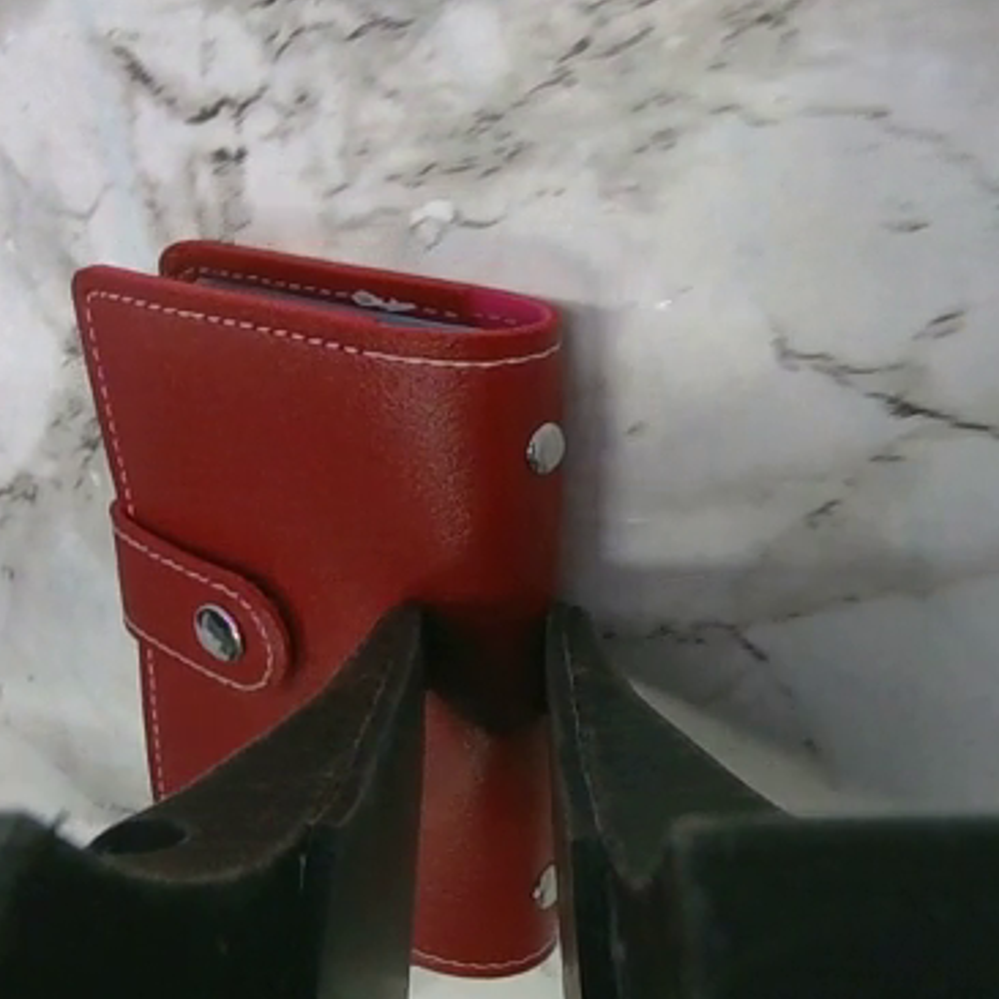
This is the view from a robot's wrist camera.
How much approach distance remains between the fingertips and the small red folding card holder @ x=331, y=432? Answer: That'd be 1.4 centimetres.
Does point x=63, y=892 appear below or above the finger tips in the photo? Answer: Point x=63, y=892 appears below the finger tips in the photo.
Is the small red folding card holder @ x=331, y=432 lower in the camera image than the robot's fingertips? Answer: No.
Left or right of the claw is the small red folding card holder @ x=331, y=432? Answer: Left, no doubt.
